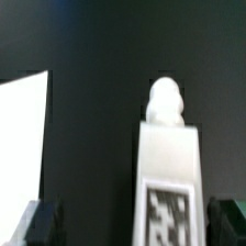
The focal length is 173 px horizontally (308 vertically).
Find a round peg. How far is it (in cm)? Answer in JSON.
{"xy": [165, 101], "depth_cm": 10.6}
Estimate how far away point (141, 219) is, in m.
0.076
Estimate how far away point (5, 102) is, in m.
0.148
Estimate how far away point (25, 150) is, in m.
0.131
